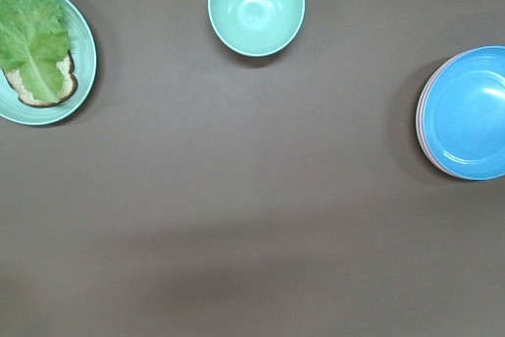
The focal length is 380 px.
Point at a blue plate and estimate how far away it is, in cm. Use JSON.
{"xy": [480, 127], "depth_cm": 59.7}
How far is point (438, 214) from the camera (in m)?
0.635
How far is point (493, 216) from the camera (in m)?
0.637
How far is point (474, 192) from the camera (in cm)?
62.8
